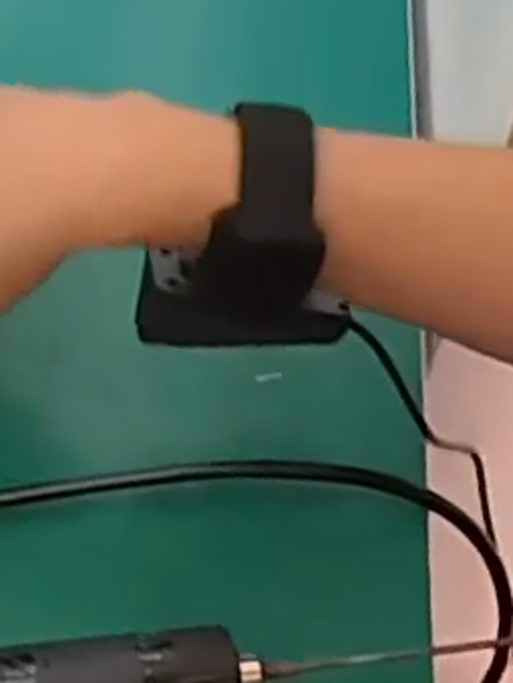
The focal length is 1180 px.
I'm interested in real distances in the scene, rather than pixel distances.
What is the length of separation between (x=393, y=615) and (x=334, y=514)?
0.141 feet

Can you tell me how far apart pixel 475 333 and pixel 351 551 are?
0.096 meters

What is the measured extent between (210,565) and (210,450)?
8.4 centimetres

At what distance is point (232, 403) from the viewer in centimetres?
49.0

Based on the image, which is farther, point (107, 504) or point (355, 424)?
point (355, 424)

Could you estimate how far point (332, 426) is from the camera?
19.61 inches

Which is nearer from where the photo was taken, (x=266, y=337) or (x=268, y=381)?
(x=266, y=337)

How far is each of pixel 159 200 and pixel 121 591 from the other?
0.489ft

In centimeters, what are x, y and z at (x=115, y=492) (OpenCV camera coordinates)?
(-5.0, 5.4, 41.7)

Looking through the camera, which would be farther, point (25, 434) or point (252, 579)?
point (25, 434)

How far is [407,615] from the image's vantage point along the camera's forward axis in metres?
0.430

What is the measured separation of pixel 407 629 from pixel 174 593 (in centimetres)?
8.6

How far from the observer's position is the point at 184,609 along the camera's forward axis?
424 mm

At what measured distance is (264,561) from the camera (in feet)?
1.401

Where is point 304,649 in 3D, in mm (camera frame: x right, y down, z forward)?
(18, 113, 428)

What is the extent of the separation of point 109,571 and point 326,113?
29.60 inches

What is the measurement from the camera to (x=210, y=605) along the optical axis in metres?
0.425

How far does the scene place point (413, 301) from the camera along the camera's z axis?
37.8 centimetres

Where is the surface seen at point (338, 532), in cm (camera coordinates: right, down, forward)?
(3.0, 7.0, 42.9)

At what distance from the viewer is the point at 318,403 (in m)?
0.492

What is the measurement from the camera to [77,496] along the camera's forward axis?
416mm
